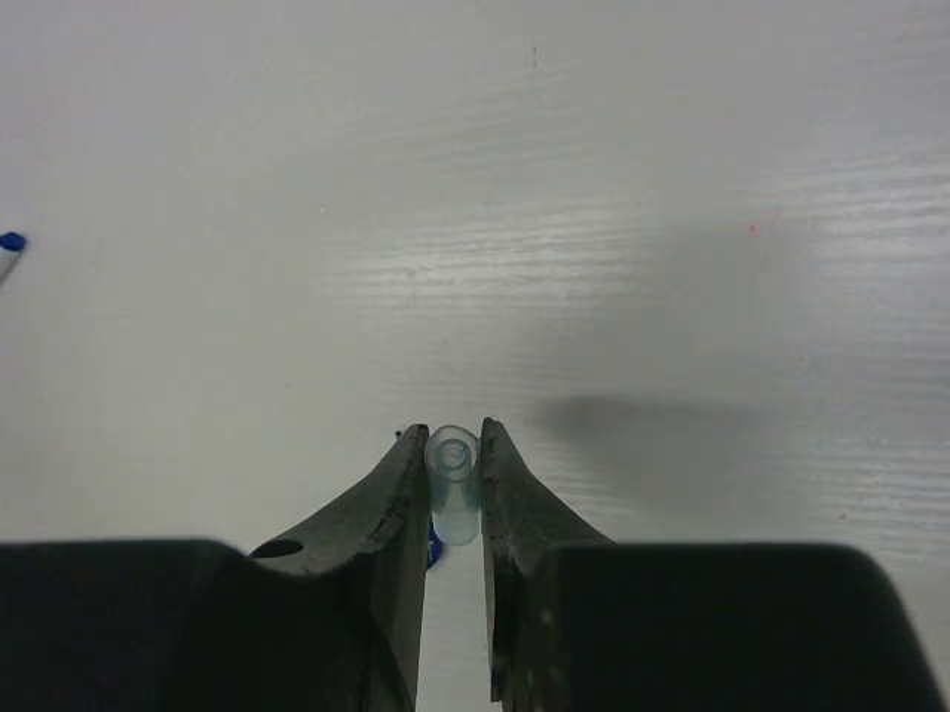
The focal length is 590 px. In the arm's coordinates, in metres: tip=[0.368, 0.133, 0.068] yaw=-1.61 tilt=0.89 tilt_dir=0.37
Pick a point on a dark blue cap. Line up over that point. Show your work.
Dark blue cap: pixel (11, 241)
Spot straight below the gripper: (513, 413)
Error right in the image ≈ -0.254 m
Error up in the image ≈ 0.068 m
Image right, in the arm's axes = (cos(yaw), sin(yaw)) = (cos(-1.61), sin(-1.61)) = (-0.039, -0.999)
Image up, in the arm's axes = (-sin(yaw), cos(yaw)) = (0.999, -0.039)
Move = error right × image right + error up × image up = -0.254 × (-0.039, -0.999) + 0.068 × (0.999, -0.039) = (0.078, 0.251) m
Target = tip + move = (0.368, 0.133) + (0.078, 0.251) = (0.446, 0.384) m
Distance to move = √(0.078² + 0.251²) = 0.263 m
Already lined up (within 0.02 m)? 0.263 ≥ 0.02, so no
